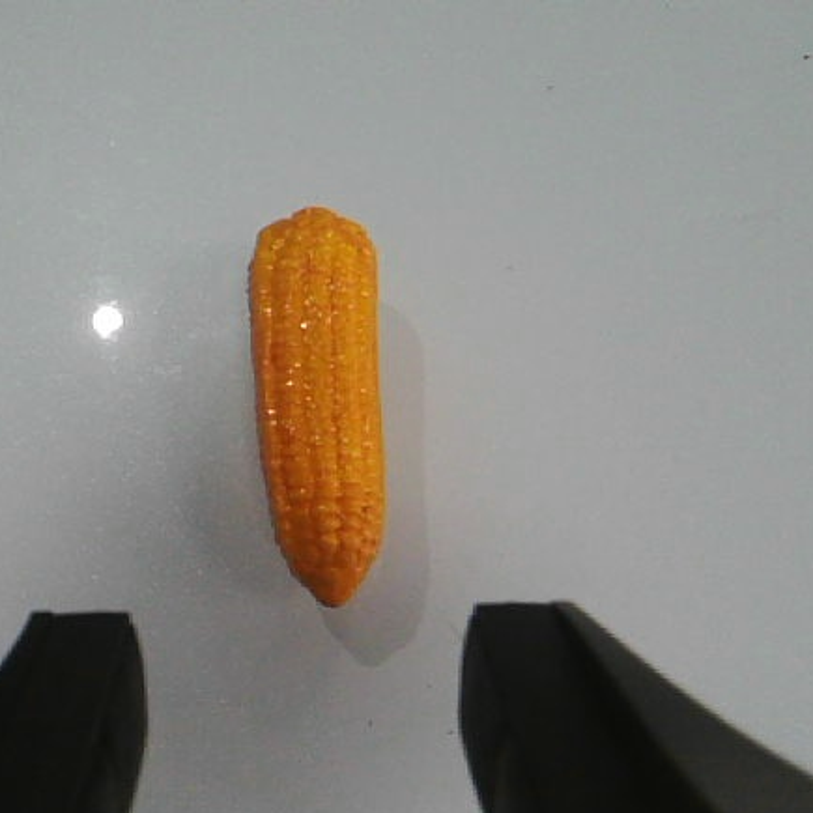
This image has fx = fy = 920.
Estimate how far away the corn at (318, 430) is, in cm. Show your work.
Physical span ≈ 13.5 cm
Edge pixels: (310, 208), (326, 604)
Apparent span = √((326 - 310)² + (604 - 208)²) = 396 px
Depth = focal length × physical span / apparent span = 920 × 13.5 / 396 = 31.4 cm
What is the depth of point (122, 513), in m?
0.330
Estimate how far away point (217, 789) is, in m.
0.293
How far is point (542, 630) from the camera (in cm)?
10.5
